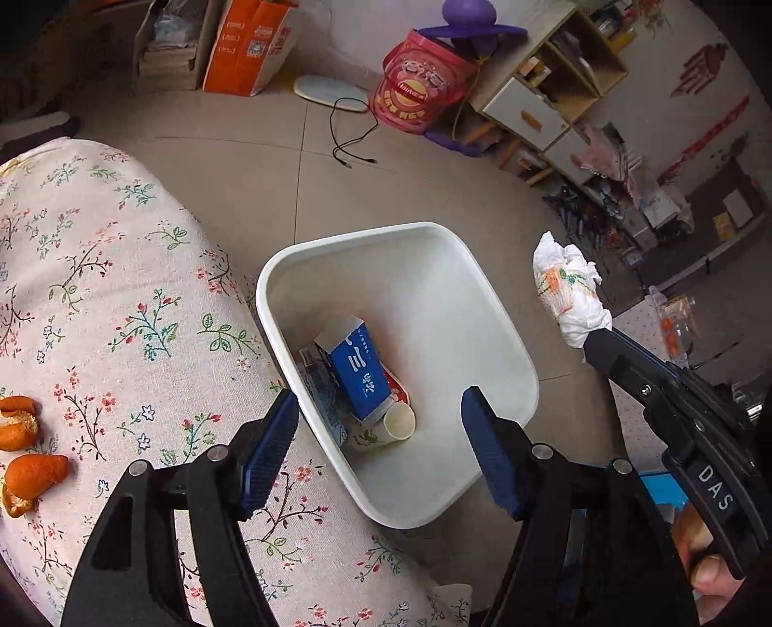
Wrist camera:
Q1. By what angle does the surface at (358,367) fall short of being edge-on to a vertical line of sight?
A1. 63 degrees.

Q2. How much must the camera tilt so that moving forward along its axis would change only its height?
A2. 37 degrees.

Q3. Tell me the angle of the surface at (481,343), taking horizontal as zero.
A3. 88 degrees.

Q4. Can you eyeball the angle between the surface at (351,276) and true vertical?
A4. 16 degrees.

